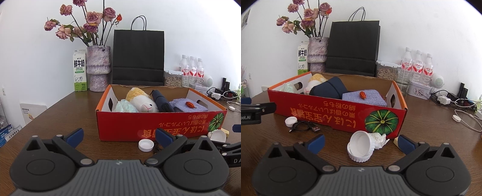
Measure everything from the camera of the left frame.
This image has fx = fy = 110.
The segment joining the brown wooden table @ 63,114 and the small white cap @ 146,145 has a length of 27.4 centimetres.
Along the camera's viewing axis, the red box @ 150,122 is 20.0 centimetres out.
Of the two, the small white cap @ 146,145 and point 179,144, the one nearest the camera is point 179,144.
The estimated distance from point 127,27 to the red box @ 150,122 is 58.5 centimetres.
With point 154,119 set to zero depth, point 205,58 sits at 35.5 centimetres.
